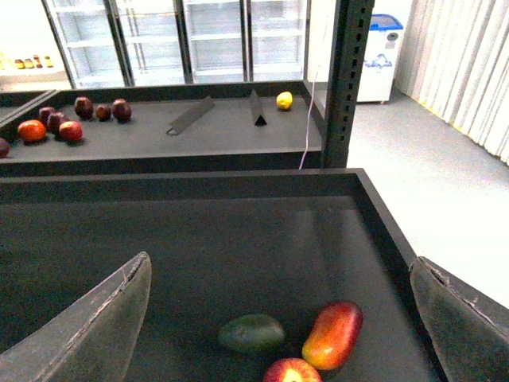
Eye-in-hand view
How far to the side of the end effector does the apple located at x=289, y=369 lie?
A: right: 3.6 cm
B: left: 3.6 cm
Answer: A: right: 3.6 cm
How much higher or lower than the tool line is the apple located at x=289, y=369, as seen by the wrist camera?
A: up: 32.8 cm
B: down: 32.8 cm
Answer: B: down: 32.8 cm
Is the red-and-yellow fruit located at x=331, y=341 sitting left or right of the fingertips?
A: right
B: left
Answer: A: right
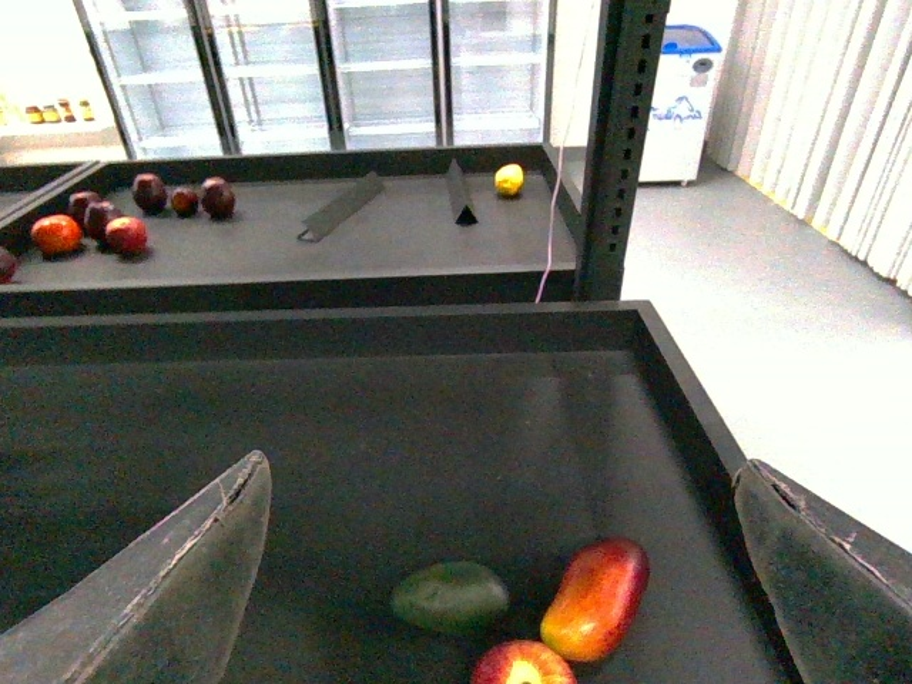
How far to the side of the end effector does the red-and-yellow fruit located at x=587, y=620 lie?
A: left: 9.5 cm
B: right: 9.5 cm
Answer: B: right: 9.5 cm
How much higher or lower than the tool line is the apple located at x=515, y=661, as seen by the wrist camera?
A: up: 32.8 cm
B: down: 32.8 cm
Answer: B: down: 32.8 cm
Is the apple located at x=515, y=661 sitting left or right of the fingertips?
A: right
B: left
Answer: A: right
